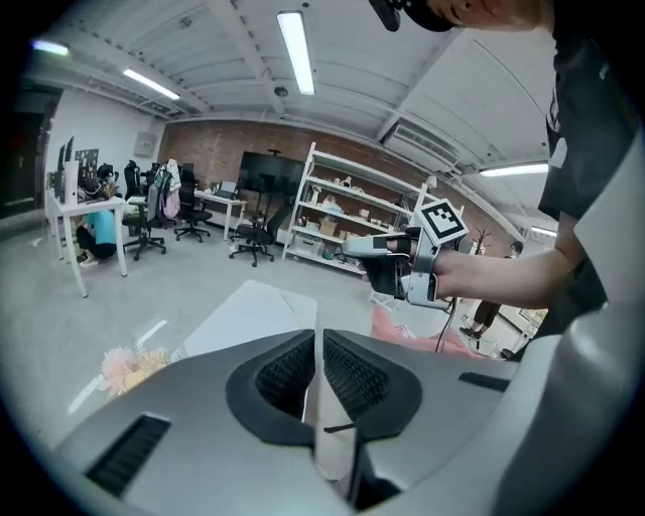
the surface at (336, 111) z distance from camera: 2.20 meters.
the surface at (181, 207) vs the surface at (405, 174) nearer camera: The surface at (181, 207).
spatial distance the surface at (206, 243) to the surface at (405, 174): 4.02 meters.
